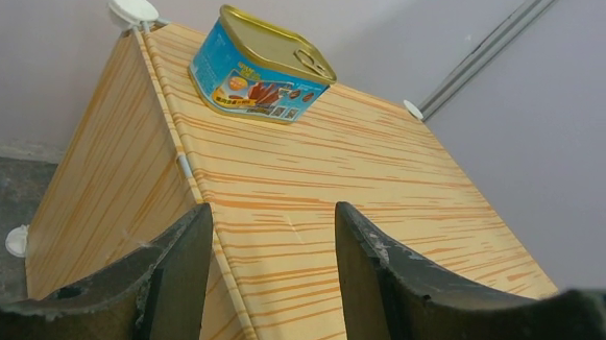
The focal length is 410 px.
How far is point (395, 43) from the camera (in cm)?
67.6
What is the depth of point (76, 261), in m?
0.323
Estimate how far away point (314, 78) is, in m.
0.287
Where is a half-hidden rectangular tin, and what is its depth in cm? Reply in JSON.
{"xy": [255, 70], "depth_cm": 25.2}
